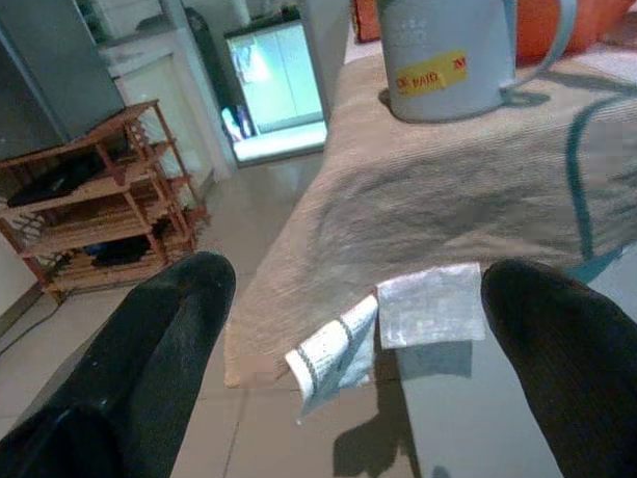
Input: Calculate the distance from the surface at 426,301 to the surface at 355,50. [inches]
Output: ~17.1 in
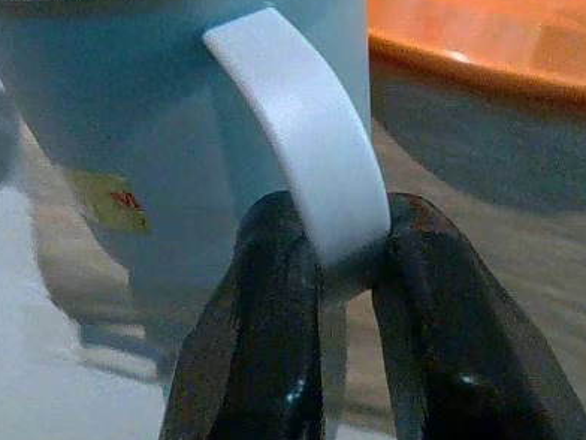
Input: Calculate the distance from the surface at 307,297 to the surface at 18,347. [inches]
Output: ~12.3 in
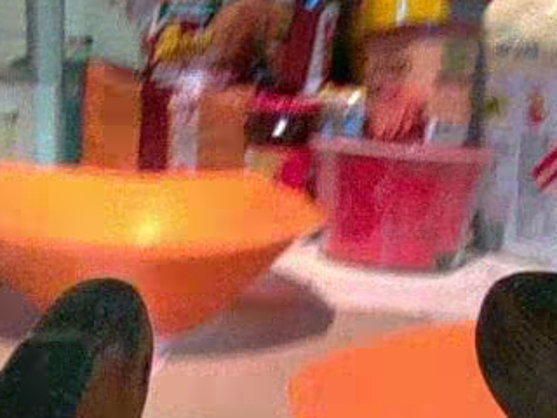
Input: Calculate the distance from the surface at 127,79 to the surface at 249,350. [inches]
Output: ~14.4 in
